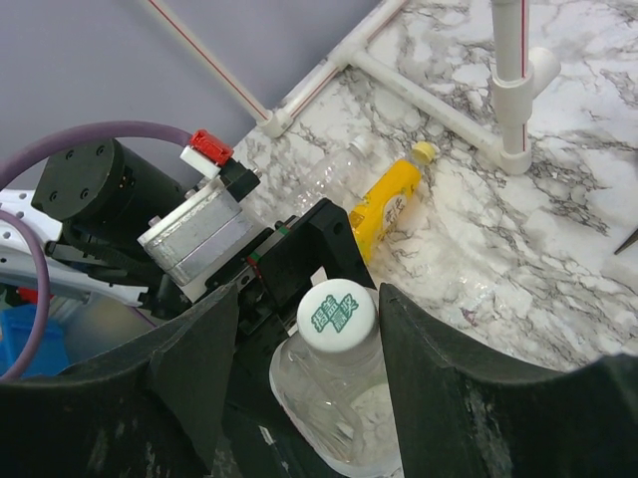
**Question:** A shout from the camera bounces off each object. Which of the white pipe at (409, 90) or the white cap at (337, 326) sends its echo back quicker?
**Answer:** the white cap

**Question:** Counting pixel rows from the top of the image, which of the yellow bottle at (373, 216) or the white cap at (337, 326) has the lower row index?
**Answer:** the yellow bottle

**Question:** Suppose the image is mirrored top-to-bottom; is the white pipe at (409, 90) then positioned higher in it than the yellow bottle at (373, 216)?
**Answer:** no

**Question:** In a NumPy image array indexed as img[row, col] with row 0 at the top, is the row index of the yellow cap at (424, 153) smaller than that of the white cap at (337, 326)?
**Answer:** yes

